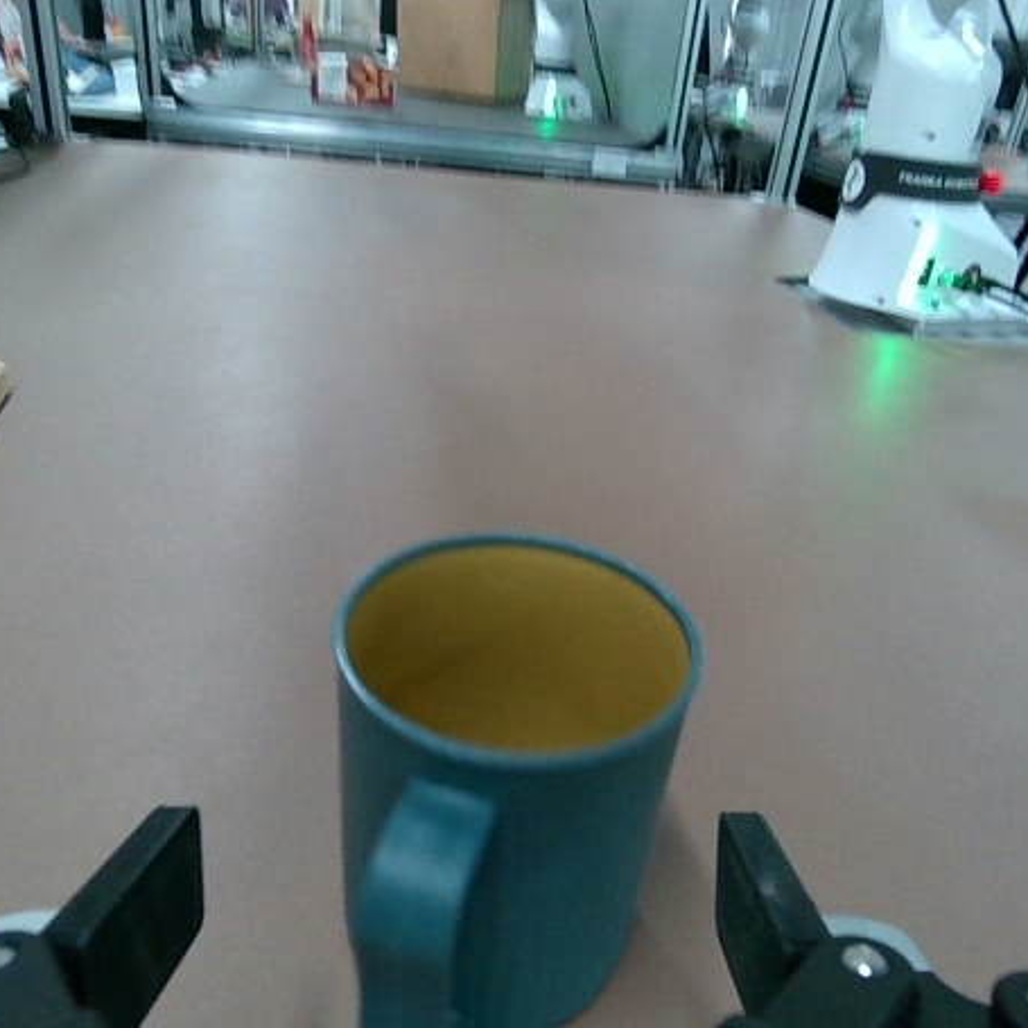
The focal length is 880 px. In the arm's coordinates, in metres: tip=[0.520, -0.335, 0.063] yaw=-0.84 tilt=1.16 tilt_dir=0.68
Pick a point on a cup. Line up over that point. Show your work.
Cup: at (523, 672)
Where the gripper would land: (462, 826)
Gap right in the picture ≈ 0.014 m
Gap up in the picture ≈ 0.064 m
Picture right, in the arm's axes = (cos(yaw), sin(yaw)) = (cos(-0.84), sin(-0.84)) = (0.667, -0.745)
Picture up, in the arm's axes = (-sin(yaw), cos(yaw)) = (0.745, 0.667)
Move = gap right × picture right + gap up × picture up = 0.014 × (0.667, -0.745) + 0.064 × (0.745, 0.667) = (0.057, 0.032) m
Goal = tip + move = (0.520, -0.335) + (0.057, 0.032) = (0.577, -0.303) m
Length of the move = √(0.057² + 0.032²) = 0.065 m
Lined up before the move (within 0.02 m)? 0.065 ≥ 0.02, so no
